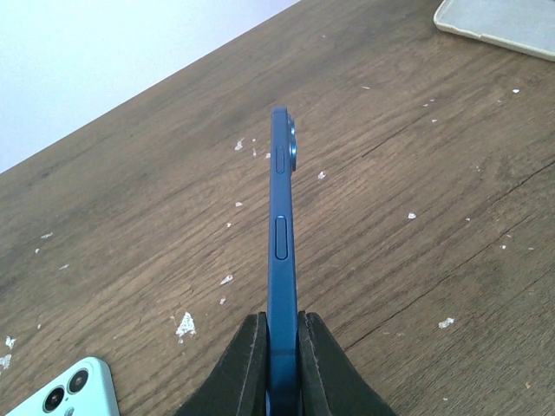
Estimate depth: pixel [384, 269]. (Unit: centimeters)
Roughly 21.9 centimeters from the viewpoint.
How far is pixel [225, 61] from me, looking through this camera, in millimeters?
Maybe 520 millimeters.
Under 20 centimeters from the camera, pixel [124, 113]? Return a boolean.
false
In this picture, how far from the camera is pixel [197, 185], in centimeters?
It's 34.1 centimeters away.
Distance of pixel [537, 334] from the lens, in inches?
Looks like 6.7 inches.
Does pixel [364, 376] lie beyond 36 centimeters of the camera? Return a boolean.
false
